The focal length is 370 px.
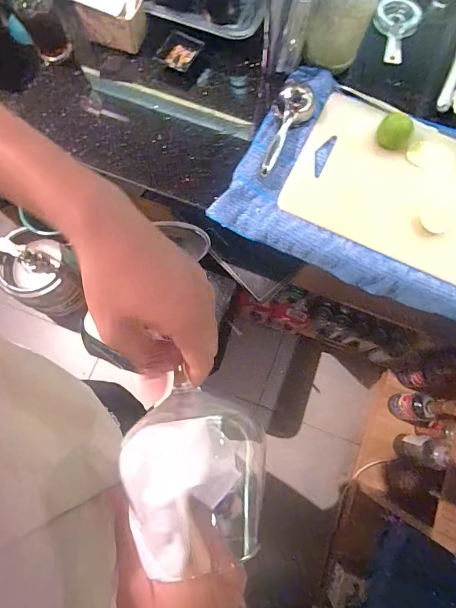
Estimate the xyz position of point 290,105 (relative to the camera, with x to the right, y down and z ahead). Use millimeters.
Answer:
(103, -328, 619)

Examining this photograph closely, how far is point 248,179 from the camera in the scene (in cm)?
61.4

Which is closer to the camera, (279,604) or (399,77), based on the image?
(399,77)

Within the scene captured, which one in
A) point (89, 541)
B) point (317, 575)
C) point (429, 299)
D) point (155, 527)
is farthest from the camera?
point (317, 575)

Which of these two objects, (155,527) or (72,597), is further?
(72,597)

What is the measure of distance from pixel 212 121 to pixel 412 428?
3.590 feet

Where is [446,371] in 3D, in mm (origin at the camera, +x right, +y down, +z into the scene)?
(609, 188, 1040)

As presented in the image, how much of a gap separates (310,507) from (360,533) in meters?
0.19

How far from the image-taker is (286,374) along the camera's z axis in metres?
1.29

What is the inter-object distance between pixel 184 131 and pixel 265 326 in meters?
0.65

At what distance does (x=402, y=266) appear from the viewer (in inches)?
23.40

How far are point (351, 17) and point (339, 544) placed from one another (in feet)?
4.42

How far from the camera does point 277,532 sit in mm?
1299

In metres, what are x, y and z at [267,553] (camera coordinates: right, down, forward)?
(0.137, 0.856, 1.281)

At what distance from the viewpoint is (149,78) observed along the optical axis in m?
0.72

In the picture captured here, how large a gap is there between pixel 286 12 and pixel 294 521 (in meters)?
1.40

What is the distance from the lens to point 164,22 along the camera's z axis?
0.66 metres

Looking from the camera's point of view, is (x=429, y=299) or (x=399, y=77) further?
(x=399, y=77)

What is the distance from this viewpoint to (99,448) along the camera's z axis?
38.1cm

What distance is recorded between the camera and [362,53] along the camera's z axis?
69.7 centimetres

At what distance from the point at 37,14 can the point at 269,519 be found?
1.51 metres

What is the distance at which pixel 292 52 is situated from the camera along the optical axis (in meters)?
0.65

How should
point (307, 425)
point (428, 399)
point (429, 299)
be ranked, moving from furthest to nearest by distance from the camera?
point (307, 425) → point (428, 399) → point (429, 299)
